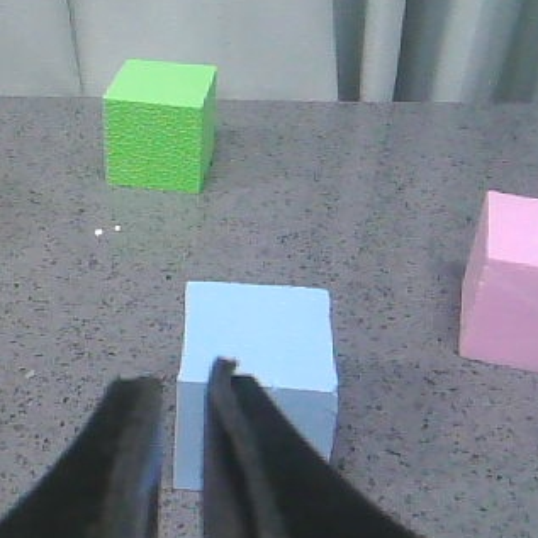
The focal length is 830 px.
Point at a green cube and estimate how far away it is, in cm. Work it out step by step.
Position in the image: (160, 104)
Opposite edges: (153, 187), (163, 62)
Apparent size = sqrt((163 - 153)**2 + (187 - 62)**2) = 125 px
Physical size ~ 8.1 cm
Distance = focal length * physical size / apparent size = 830 * 8.1 / 125 = 53.8 cm
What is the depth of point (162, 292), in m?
0.44
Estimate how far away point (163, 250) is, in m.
0.47
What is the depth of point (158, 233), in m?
0.49
